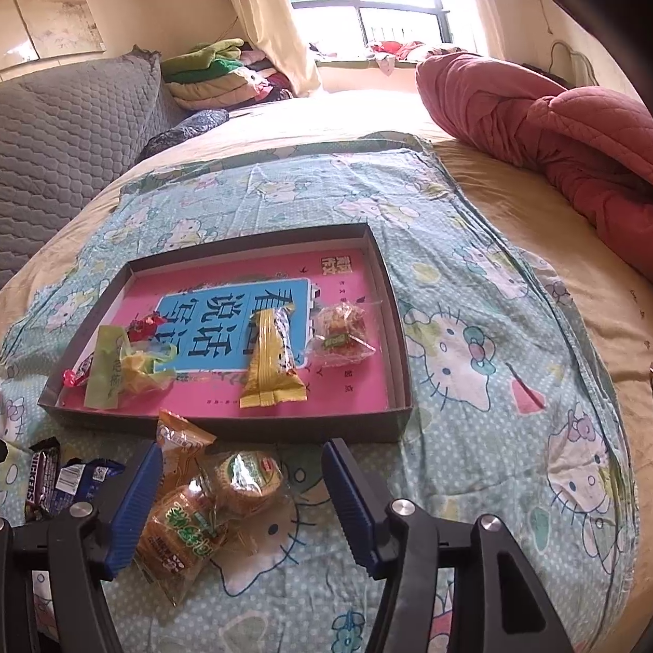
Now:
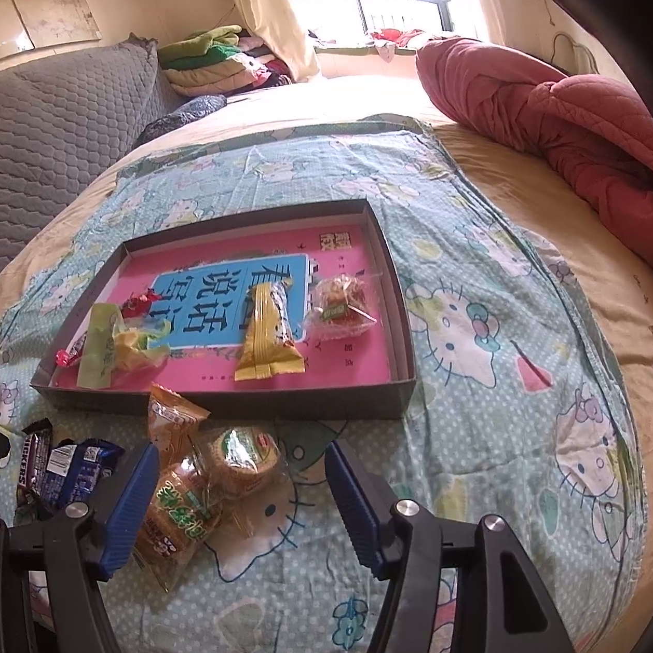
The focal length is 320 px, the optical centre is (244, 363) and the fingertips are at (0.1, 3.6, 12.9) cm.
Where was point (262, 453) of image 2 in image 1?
[266, 477]
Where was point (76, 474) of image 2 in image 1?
[84, 493]
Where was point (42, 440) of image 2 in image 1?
[50, 459]
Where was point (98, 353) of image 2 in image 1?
[105, 375]
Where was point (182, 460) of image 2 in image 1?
[189, 482]
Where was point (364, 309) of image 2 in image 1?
[364, 338]
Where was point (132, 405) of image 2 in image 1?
[139, 426]
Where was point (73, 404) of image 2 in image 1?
[81, 423]
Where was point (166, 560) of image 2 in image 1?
[174, 576]
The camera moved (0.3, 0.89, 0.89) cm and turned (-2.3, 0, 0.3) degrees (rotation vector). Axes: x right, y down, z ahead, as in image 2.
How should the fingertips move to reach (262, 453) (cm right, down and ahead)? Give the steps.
In image 1: (266, 477)
Lens distortion: too large to triangulate
Estimated depth ≈ 16.0 cm
Right of the camera ≈ 0.9 cm
Down from the camera ≈ 4.7 cm
From the fingertips = (right, down, depth) − fingertips = (0.9, 4.7, 16.0) − (0.1, 3.6, 12.9) = (0.8, 1.1, 3.1) cm
Between the fingers? no
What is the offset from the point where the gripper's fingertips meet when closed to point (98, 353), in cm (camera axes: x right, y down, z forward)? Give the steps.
In image 1: (105, 375)
Lens distortion: too large to triangulate
Estimated depth ≈ 26.3 cm
Right of the camera ≈ -12.9 cm
Down from the camera ≈ -0.8 cm
From the fingertips = (right, down, depth) − fingertips = (-12.9, -0.8, 26.3) − (0.1, 3.6, 12.9) = (-13.0, -4.4, 13.4) cm
Between the fingers? no
